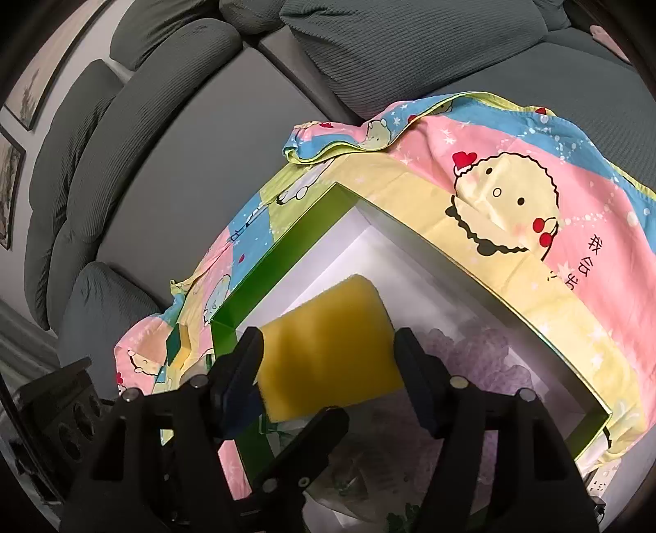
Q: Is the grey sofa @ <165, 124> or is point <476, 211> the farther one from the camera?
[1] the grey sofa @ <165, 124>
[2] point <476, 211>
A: 1
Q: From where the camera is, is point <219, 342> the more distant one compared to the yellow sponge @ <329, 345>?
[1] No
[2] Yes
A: 2
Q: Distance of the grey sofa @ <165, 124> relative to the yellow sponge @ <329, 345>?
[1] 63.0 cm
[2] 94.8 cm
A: 1
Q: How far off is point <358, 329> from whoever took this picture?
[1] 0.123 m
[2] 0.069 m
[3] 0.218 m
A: 1
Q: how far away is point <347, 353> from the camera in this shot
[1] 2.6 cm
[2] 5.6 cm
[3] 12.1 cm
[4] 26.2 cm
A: 3
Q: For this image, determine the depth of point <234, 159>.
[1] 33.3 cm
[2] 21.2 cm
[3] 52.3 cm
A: 3
